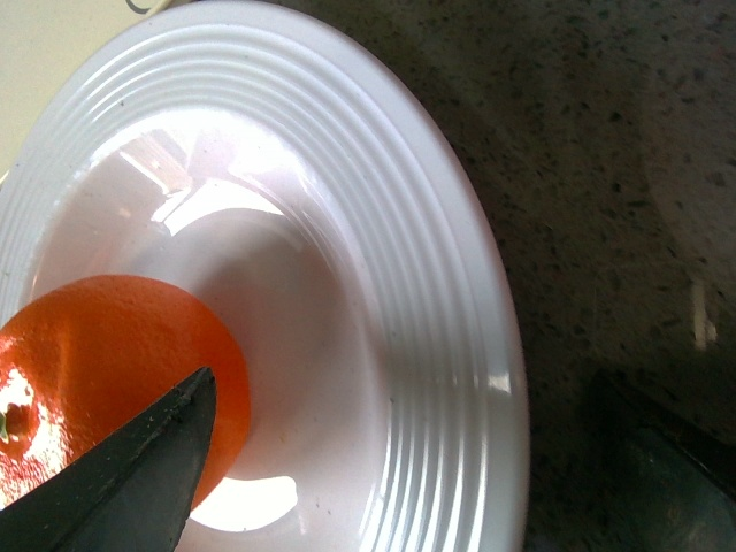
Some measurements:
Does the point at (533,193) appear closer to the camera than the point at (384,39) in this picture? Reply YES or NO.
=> YES
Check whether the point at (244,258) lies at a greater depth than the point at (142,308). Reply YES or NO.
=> YES
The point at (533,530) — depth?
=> Somewhere near 4.1 in.
